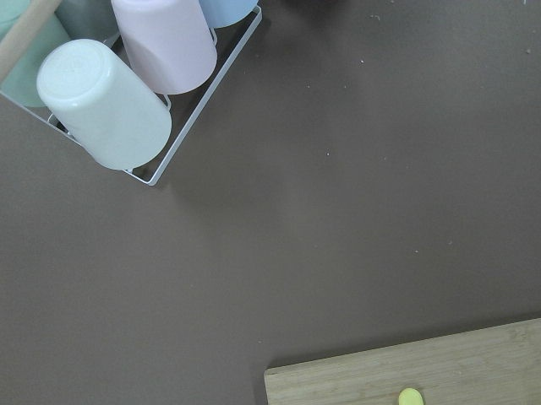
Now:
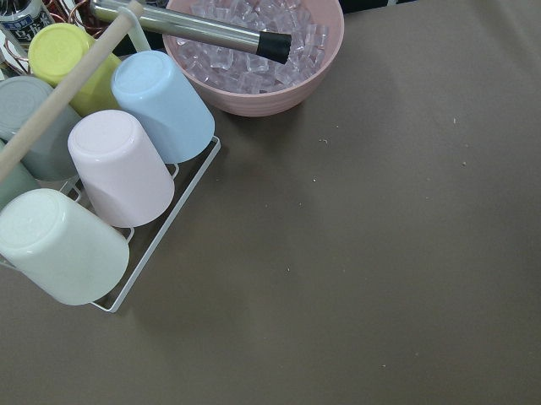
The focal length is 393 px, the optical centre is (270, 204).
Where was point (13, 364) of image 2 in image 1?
[57, 227]
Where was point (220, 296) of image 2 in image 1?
[257, 176]
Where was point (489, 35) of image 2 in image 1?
out of view
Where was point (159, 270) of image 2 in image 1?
[196, 147]
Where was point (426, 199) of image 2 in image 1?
[481, 88]
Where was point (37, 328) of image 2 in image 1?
[78, 196]
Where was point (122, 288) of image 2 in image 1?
[160, 162]
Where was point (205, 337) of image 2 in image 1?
[242, 214]
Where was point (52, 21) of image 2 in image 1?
out of view
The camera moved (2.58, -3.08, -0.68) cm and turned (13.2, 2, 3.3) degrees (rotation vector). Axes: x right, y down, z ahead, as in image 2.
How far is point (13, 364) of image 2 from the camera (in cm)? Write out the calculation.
Match in image 1: (57, 227)
Lens distortion: small
With the camera's turn undone = (57, 227) rotated by (-13.2, -2, -3.3) degrees = (33, 336)
Shift in y = 336 − 364 = -28 px
Pixels from centre = 336 − 204 = 132 px
Depth = (focal length × move down − pixels from centre × move ahead) / shift = (393 × (-3.08) − 132 × (-0.68)) / (-28) = (-1210.44 − (-89.76)) / (-28) = -1120.68 / (-28) = 40.0 cm
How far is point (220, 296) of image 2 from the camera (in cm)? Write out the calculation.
Match in image 1: (257, 176)
Lens distortion: small
With the camera's turn undone = (257, 176) rotated by (-13.2, -2, -3.3) degrees = (244, 268)
Shift in y = 268 − 296 = -28 px
Pixels from centre = 268 − 204 = 64 px
Depth = (focal length × move down − pixels from centre × move ahead) / shift = (393 × (-3.08) − 64 × (-0.68)) / (-28) = (-1210.44 − (-43.52)) / (-28) = -1166.92 / (-28) = 41.7 cm
